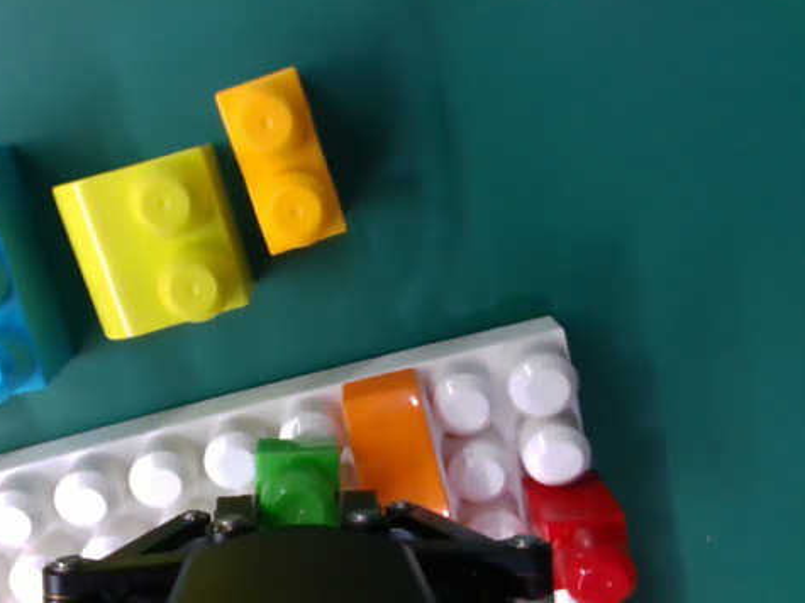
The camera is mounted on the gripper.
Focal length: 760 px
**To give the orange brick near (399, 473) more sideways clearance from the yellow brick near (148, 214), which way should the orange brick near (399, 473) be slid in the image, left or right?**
Right.

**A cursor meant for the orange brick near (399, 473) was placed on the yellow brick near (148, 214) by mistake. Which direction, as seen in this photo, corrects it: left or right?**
Right.

